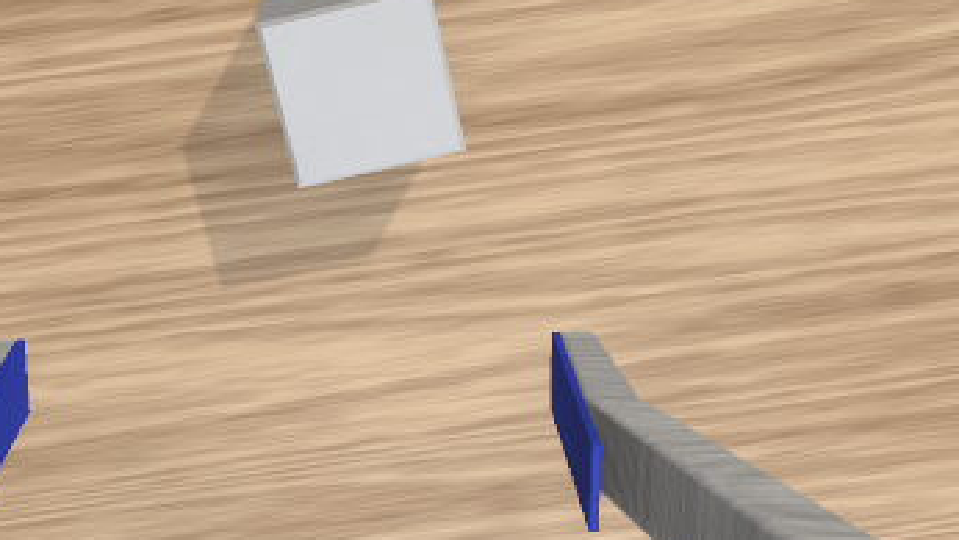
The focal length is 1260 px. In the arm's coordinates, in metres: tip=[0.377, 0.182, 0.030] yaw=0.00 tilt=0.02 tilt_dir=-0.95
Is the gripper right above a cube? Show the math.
Cube: at (358, 73)
Going straight down, the gripper lands at: (312, 134)
Gap right in the picture ≈ 0.010 m
Gap up in the picture ≈ 0.013 m
Picture right, in the arm's axes = (cos(yaw), sin(yaw)) = (cos(0.00), sin(0.00)) = (1.000, 0.000)
Picture up, in the arm's axes = (-sin(yaw), cos(yaw)) = (0.000, 1.000)
Move = gap right × picture right + gap up × picture up = 0.010 × (1.000, 0.000) + 0.013 × (0.000, 1.000) = (0.010, 0.013) m
New position = tip + move = (0.377, 0.182) + (0.010, 0.013) = (0.387, 0.195) m
Length of the move = √(0.010² + 0.013²) = 0.016 m
Lined up (within 0.02 m)? 0.016 < 0.02, so yes
